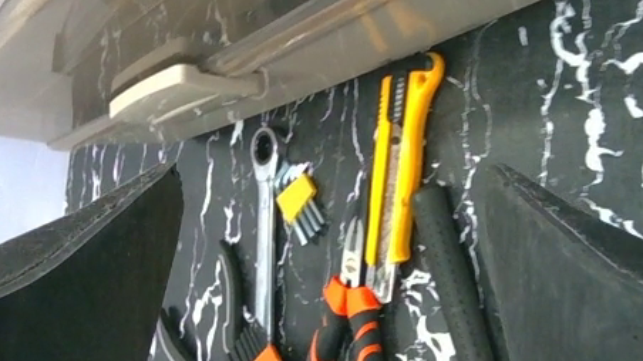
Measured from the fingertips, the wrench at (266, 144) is 13.1 inches away.
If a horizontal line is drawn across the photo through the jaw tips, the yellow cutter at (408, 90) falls above it.
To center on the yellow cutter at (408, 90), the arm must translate right.
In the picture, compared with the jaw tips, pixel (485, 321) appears lower.
